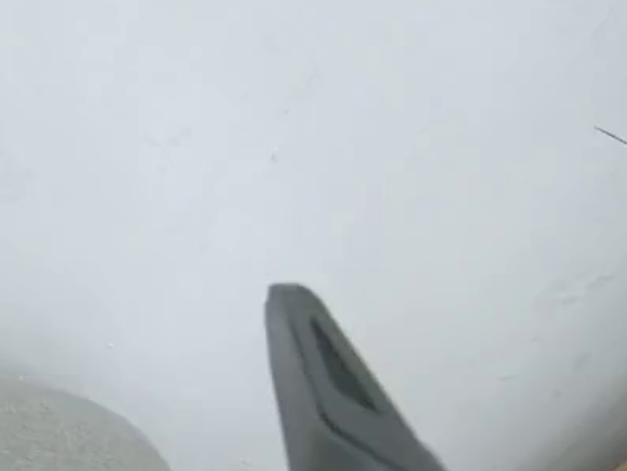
Query: The point at x=59, y=222 is how far from the camera?
Result: Estimated at 0.443 meters.
Query: distance from camera to the point at x=362, y=305?
Result: Maybe 0.574 meters.
Query: From the camera, how far is the point at x=490, y=180?
Result: The depth is 0.529 meters.
Query: The point at x=362, y=305 from the point at x=490, y=180, distance?
Result: The distance is about 0.121 meters.
Query: From this vantage point, how far off is the point at x=619, y=0?
Result: 0.467 meters or so.
Query: What's the camera's distance to the point at x=93, y=326?
Result: 0.504 meters or so.
